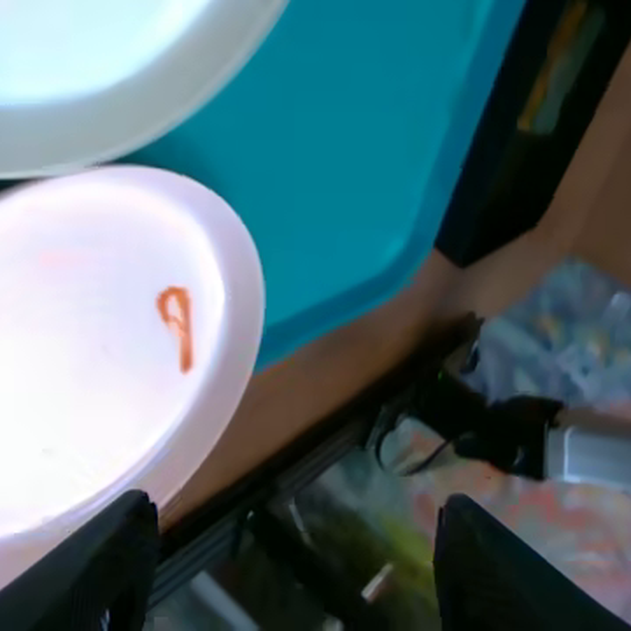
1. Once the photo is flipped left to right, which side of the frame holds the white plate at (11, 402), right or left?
Right.
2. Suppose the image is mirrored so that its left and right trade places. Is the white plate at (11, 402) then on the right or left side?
Right.
